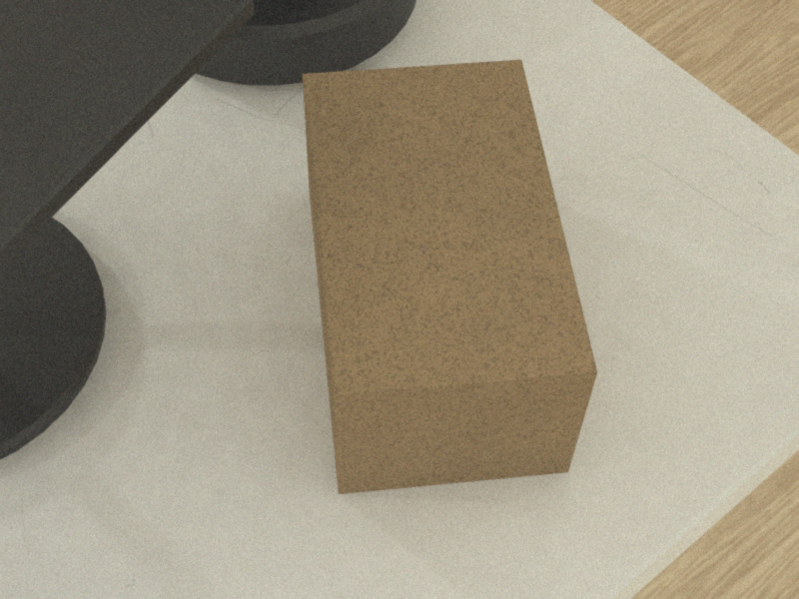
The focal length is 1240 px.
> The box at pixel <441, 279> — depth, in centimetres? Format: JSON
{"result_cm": 40.2}
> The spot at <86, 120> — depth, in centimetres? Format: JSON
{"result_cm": 34.5}
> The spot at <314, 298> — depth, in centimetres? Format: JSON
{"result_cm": 48.1}
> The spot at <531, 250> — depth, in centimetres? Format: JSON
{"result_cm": 40.9}
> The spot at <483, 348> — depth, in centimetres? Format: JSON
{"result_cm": 38.7}
